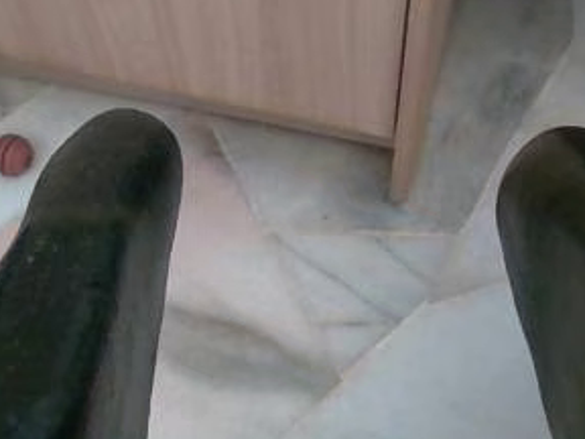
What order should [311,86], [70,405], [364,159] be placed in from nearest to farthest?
[70,405]
[311,86]
[364,159]

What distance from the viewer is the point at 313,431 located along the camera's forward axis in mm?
684

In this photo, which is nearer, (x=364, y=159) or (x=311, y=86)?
(x=311, y=86)

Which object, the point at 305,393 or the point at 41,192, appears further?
the point at 305,393

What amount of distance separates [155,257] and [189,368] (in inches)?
25.05

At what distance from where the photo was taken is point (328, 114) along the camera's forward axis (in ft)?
2.339

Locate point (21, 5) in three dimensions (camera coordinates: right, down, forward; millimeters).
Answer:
(-239, -188, 712)

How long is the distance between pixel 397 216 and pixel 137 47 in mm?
289

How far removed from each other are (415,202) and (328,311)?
5.69 inches

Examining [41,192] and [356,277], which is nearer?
[41,192]

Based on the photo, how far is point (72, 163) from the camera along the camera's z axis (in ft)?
0.301

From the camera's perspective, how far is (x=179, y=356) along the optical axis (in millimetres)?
722

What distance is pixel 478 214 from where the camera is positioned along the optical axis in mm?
794

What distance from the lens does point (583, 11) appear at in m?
0.943

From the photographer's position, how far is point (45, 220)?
0.077 m

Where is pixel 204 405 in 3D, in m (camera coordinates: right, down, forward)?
(-0.073, 0.152, 0.697)

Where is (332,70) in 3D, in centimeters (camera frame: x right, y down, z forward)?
(3.1, -12.0, 66.2)

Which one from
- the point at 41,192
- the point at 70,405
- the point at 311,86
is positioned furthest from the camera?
the point at 311,86

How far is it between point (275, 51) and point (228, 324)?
241mm

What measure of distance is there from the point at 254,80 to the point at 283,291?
0.627ft

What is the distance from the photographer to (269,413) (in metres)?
0.692

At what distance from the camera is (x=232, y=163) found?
832 mm

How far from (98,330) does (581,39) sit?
3.093 ft
